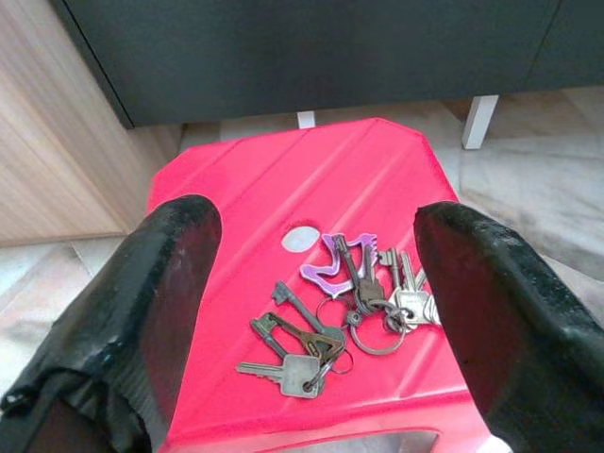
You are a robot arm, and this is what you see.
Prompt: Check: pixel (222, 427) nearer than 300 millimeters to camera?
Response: yes

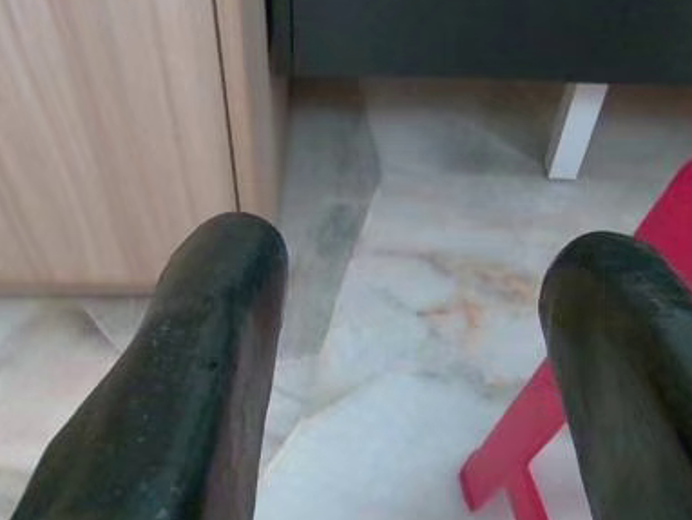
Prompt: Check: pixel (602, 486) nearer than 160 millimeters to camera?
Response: yes

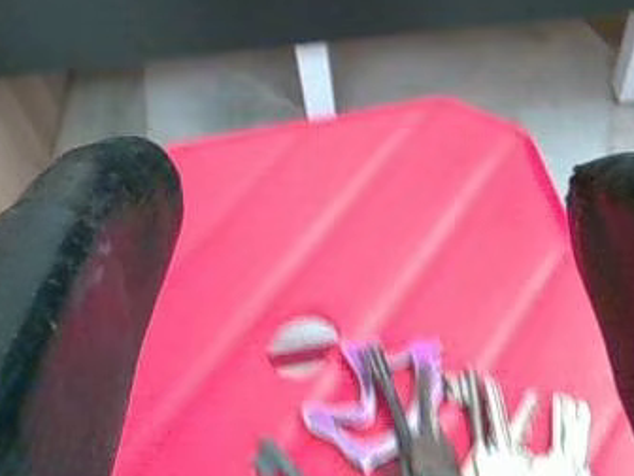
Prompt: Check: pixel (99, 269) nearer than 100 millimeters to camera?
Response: yes

